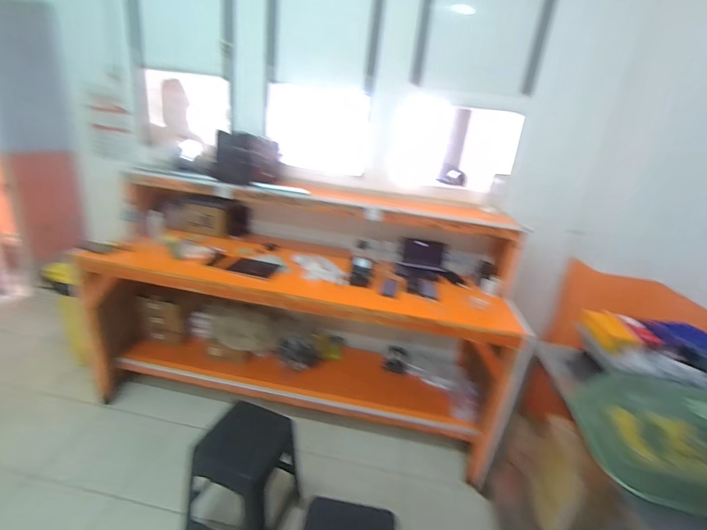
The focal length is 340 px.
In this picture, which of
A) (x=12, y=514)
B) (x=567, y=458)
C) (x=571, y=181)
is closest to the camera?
(x=567, y=458)

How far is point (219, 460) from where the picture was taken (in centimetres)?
116.2

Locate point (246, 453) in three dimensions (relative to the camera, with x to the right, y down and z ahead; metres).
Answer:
(-0.368, 0.652, 1.174)

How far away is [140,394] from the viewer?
1.793 m

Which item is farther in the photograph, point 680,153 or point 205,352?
point 205,352

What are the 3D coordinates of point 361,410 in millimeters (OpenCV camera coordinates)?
(49, 840, 1961)

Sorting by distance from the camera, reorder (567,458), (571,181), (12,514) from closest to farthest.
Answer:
(567,458) < (12,514) < (571,181)

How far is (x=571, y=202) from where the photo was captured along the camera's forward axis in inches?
73.38

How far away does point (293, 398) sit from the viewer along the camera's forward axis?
1.914 metres

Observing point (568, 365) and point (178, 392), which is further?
point (178, 392)

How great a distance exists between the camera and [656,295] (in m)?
1.352

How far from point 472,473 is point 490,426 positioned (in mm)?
267

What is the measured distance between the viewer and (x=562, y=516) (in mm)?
1237

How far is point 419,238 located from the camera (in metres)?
1.813

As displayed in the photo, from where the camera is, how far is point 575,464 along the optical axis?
3.946ft

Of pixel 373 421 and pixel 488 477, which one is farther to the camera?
pixel 373 421

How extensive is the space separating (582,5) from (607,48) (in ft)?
0.760

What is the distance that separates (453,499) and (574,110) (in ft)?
6.631

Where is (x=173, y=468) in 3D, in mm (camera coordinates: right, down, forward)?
(-898, 1014, 1695)

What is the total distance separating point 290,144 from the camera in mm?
1921

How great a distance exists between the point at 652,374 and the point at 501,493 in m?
0.846

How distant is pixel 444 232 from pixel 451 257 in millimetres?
138

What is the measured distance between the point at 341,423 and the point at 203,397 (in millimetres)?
765
